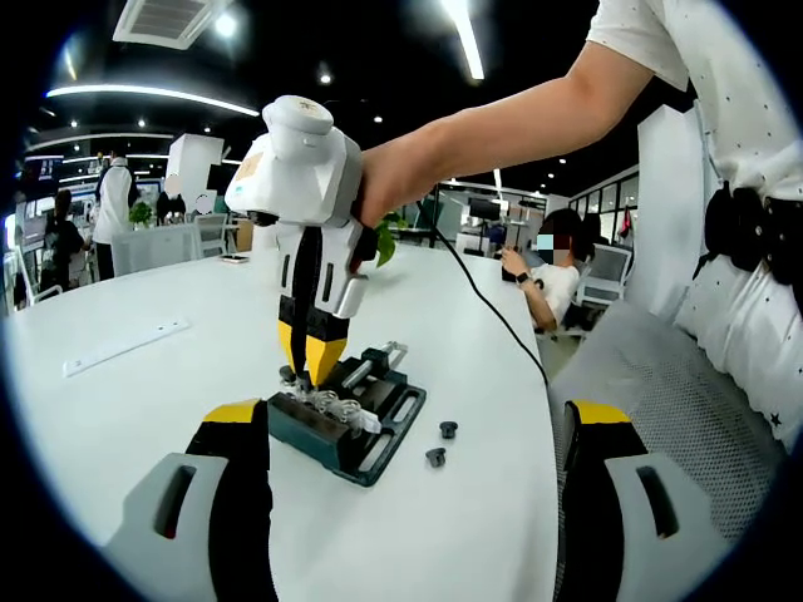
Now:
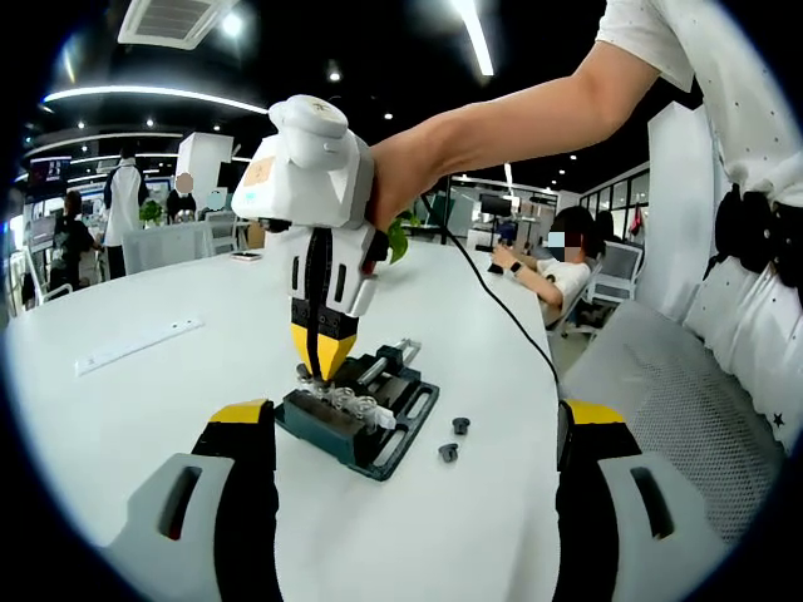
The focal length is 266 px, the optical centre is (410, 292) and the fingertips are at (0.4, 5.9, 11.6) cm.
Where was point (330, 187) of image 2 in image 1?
[315, 182]
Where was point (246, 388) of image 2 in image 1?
[232, 389]
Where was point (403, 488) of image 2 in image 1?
[390, 493]
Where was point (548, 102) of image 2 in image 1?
[543, 103]
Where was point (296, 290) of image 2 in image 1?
[285, 287]
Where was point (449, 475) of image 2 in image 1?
[437, 480]
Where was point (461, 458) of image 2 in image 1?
[449, 463]
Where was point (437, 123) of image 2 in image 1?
[431, 128]
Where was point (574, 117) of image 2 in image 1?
[567, 118]
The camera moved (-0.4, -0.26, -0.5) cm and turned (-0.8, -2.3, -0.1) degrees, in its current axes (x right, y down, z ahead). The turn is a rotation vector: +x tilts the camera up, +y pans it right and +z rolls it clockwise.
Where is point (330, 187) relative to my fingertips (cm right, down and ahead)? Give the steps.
Match in image 1: (315, 182)
Lens distortion: too large to triangulate
Depth ≈ 13.6 cm
Right of the camera ≈ -4.5 cm
Down from the camera ≈ -5.9 cm
Offset = (right, down, depth) - fingertips = (-4.5, -5.9, 13.6) - (0.4, 5.9, 11.6) = (-4.9, -11.8, 2.0) cm
Between the fingers? no
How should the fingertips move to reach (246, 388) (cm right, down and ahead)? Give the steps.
Match in image 1: (232, 389)
Lens distortion: too large to triangulate
Depth ≈ 27.1 cm
Right of the camera ≈ -20.5 cm
Down from the camera ≈ 12.0 cm
Offset = (right, down, depth) - fingertips = (-20.5, 12.0, 27.1) - (0.4, 5.9, 11.6) = (-20.9, 6.1, 15.5) cm
Between the fingers? no
